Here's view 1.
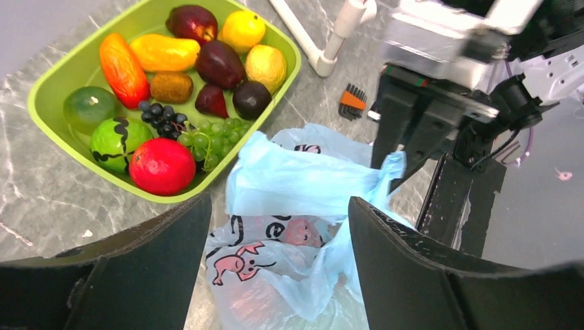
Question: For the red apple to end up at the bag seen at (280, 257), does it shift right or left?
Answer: right

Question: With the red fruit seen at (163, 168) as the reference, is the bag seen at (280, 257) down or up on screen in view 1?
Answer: down

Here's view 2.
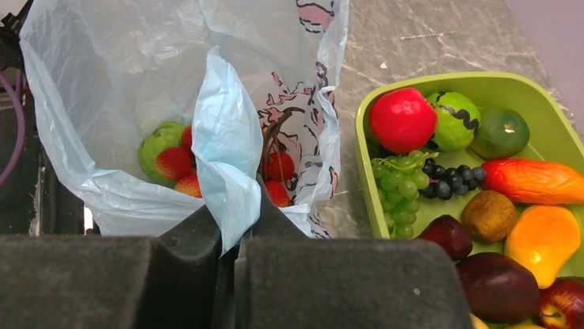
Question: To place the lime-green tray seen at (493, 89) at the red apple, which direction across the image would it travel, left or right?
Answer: left

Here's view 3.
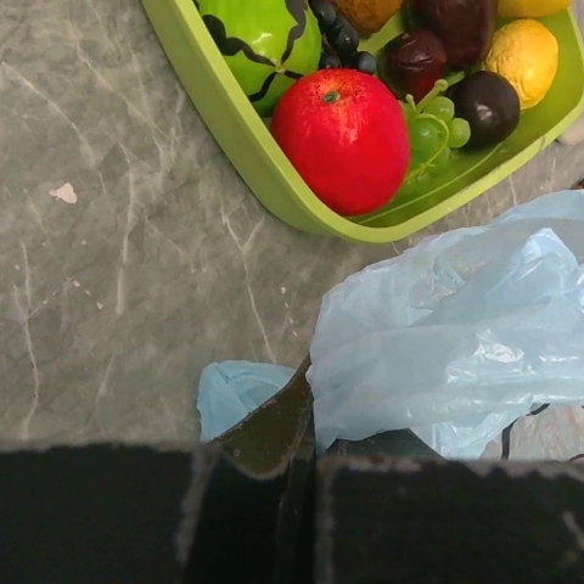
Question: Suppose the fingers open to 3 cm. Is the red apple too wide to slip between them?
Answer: yes

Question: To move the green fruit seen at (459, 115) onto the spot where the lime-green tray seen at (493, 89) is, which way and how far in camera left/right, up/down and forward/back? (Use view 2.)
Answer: 8 cm right, 4 cm up, 5 cm forward

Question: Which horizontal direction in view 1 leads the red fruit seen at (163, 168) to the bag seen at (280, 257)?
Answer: right

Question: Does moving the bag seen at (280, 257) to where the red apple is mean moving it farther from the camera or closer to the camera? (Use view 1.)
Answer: farther

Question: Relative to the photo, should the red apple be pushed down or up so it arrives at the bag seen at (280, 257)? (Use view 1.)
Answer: down

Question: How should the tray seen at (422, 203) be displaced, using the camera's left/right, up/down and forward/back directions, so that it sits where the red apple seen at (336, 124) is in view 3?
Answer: 5 cm left, 2 cm up, 8 cm back

